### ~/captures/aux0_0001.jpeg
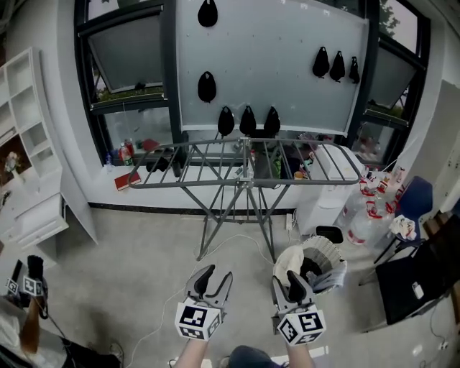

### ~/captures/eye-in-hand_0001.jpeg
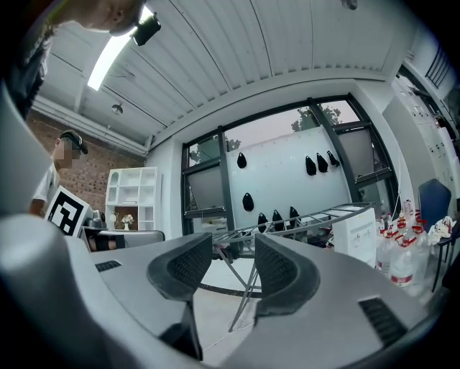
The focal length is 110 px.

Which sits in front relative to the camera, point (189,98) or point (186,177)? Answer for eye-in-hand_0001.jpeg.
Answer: Point (189,98)
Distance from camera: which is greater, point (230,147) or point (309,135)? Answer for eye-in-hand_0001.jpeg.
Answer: Point (230,147)
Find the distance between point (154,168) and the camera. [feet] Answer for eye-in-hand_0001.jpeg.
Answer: ~5.3 ft
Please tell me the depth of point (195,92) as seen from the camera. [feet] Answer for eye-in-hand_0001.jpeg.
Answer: ~4.7 ft
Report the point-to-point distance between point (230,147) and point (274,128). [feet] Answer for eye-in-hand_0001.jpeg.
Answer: ~2.6 ft
